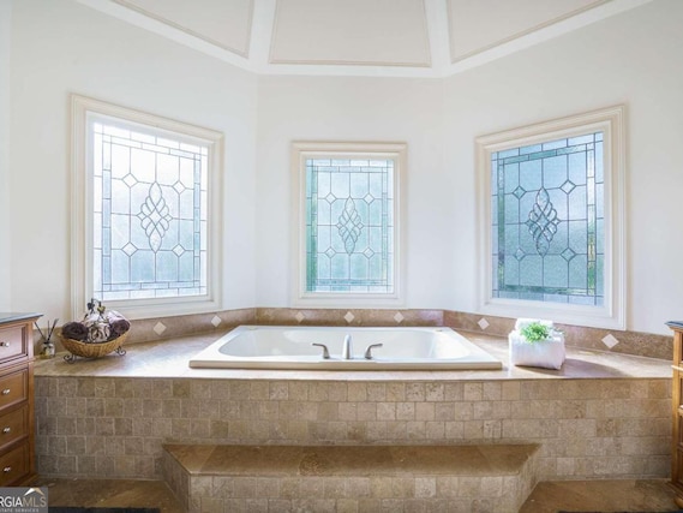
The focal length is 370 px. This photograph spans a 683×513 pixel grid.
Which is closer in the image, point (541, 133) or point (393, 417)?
point (393, 417)

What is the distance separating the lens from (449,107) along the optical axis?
10.0ft

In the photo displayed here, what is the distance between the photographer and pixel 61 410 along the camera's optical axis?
1.93 meters

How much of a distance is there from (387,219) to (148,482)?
233 cm

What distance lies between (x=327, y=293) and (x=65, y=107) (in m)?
2.15

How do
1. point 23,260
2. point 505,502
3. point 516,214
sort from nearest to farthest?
point 505,502 < point 23,260 < point 516,214

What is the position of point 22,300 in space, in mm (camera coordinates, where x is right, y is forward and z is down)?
(-1866, 2250, 261)

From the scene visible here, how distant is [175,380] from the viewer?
1.91 meters

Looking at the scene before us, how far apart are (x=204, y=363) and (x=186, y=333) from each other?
37.0 inches

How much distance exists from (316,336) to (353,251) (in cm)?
78

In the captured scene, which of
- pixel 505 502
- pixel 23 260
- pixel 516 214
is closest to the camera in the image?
pixel 505 502

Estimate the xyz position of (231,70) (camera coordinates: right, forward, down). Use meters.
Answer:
(-0.89, 3.03, -1.50)

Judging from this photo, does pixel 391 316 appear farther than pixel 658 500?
Yes

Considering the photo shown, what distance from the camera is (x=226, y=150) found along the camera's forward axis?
120 inches

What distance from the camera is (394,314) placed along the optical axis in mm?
3083

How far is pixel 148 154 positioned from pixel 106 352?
4.59 ft

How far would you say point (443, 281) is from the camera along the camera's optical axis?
10.1 ft

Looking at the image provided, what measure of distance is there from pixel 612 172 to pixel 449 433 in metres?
1.94

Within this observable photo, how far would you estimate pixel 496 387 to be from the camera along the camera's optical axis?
1.85 meters

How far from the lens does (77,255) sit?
7.95ft

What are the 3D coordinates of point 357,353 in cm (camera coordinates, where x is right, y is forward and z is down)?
(12, 273, 71)

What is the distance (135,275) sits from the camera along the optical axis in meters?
2.70
